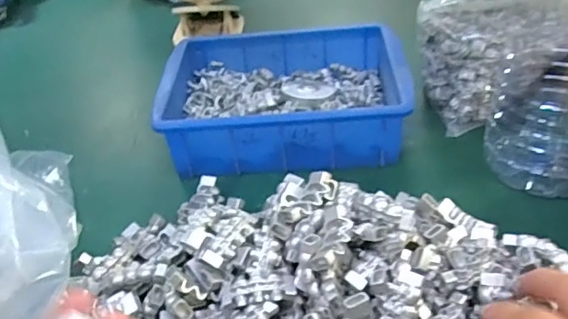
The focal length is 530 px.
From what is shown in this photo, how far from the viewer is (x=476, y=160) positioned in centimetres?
50.8

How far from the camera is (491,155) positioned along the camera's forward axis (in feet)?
1.61

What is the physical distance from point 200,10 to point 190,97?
223 millimetres

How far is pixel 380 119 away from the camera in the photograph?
474 millimetres

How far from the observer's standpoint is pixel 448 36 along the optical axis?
0.54 m

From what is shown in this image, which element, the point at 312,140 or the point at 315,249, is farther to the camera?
the point at 312,140

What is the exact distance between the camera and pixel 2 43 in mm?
829

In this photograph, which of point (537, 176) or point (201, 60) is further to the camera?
point (201, 60)

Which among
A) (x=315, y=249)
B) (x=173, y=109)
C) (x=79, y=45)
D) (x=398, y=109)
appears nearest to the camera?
(x=315, y=249)

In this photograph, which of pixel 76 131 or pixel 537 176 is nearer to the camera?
pixel 537 176

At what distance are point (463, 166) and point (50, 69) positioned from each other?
0.60 metres

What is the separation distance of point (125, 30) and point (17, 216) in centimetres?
60.6

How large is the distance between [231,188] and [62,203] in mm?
176

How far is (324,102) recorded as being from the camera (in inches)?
21.60

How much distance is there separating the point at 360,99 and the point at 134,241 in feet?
0.91

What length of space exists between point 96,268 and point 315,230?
6.86 inches

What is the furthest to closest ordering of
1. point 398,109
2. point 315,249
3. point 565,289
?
point 398,109 → point 315,249 → point 565,289

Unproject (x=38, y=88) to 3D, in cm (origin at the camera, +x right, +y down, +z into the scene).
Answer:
(-33.8, -9.8, 72.4)

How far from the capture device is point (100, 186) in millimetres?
549

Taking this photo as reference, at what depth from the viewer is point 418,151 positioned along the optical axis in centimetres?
53.4

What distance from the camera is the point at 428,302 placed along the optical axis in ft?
1.07

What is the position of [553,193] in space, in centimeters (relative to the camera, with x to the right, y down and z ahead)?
(23.8, 3.1, 46.6)

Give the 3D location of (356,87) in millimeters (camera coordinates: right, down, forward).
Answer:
(80, -80, 581)
